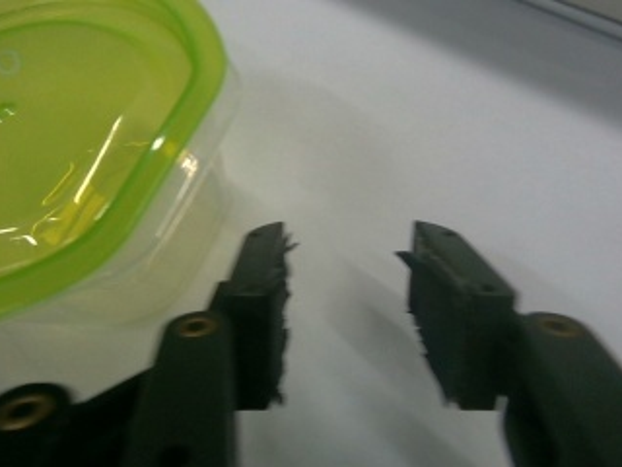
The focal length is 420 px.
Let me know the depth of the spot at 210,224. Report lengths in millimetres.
~149mm.
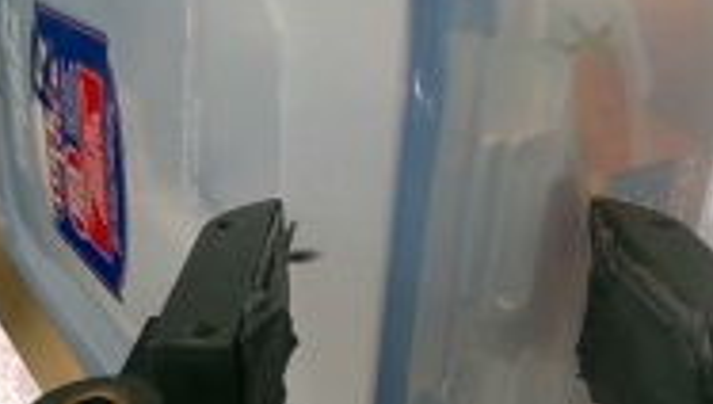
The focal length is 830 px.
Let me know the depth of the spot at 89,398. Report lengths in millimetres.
~69mm.
